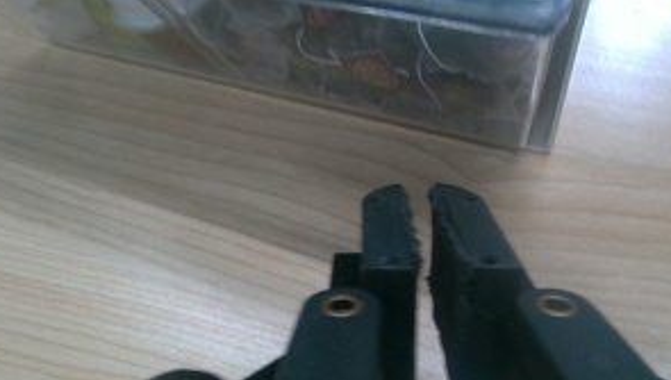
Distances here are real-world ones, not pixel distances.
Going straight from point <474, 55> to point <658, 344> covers 0.097 m.
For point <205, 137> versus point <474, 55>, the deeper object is point <205, 137>.
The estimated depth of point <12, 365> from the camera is 0.154 m.
